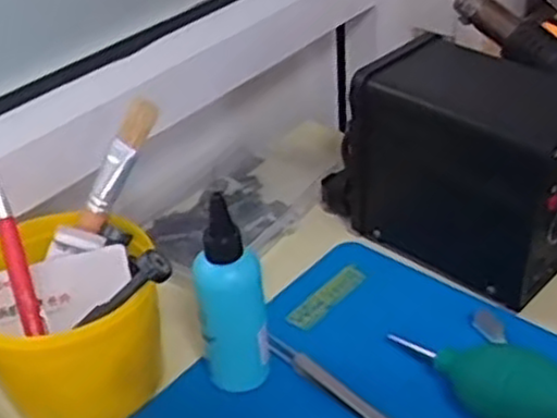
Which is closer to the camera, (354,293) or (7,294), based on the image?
(7,294)

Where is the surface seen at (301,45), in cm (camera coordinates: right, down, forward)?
(2.3, -15.9, 78.9)

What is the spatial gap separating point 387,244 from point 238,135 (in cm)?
20.6

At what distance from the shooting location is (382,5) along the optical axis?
30.52 inches

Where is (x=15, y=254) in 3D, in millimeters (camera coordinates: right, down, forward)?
(-151, 26, 483)

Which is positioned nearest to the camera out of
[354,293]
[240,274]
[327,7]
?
[240,274]

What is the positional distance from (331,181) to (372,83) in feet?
0.41

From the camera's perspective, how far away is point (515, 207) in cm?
51.1

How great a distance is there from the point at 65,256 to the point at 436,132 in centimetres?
24.4

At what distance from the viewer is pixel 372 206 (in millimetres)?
598

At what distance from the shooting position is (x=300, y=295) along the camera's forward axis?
0.57 m

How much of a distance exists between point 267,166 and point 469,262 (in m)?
0.23

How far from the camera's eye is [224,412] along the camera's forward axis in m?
0.50

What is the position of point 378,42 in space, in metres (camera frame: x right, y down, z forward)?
(0.099, -0.165, 0.797)

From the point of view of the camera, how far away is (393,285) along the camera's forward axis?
1.886 ft

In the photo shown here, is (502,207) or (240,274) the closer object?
(240,274)

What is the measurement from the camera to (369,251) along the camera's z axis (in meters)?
0.61

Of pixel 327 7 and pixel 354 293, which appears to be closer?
pixel 354 293

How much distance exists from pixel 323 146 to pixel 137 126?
0.26m

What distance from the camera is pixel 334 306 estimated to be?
1.843 ft

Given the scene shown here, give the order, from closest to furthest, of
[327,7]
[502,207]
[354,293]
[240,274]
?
[240,274]
[502,207]
[354,293]
[327,7]

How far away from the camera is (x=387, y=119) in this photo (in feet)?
1.79

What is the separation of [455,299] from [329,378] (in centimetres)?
12.1
